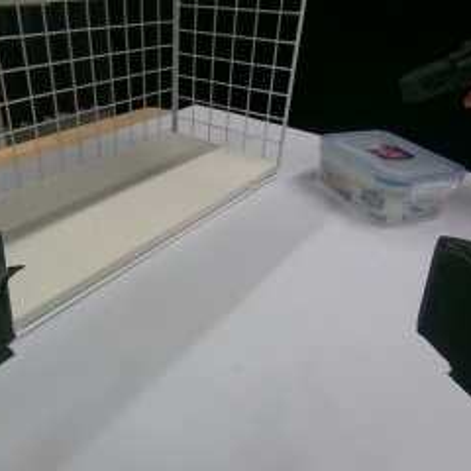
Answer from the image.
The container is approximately thirteen centimetres in width.
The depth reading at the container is thirty-eight centimetres.
